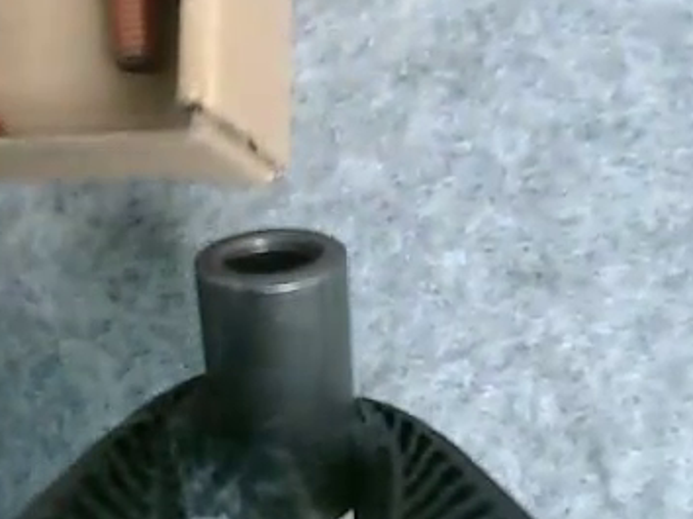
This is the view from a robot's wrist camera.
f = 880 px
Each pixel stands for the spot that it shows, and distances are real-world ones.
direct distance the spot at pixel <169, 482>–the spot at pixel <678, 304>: 0.091 m
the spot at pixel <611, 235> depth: 0.152 m
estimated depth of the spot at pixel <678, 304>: 0.150 m
